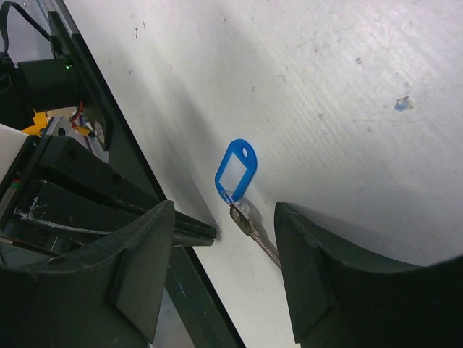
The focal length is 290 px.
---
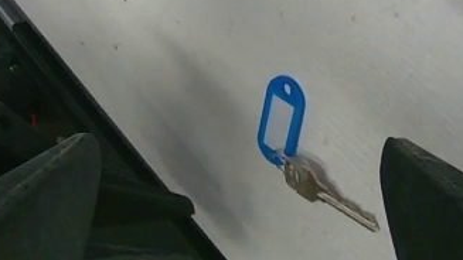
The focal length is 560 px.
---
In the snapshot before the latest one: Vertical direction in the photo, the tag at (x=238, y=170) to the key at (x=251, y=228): down.
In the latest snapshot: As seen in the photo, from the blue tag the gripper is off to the left.
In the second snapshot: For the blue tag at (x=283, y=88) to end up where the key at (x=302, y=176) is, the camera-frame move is 9 millimetres right, 43 millimetres down and 6 millimetres forward.
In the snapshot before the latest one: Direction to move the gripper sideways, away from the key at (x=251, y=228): left.
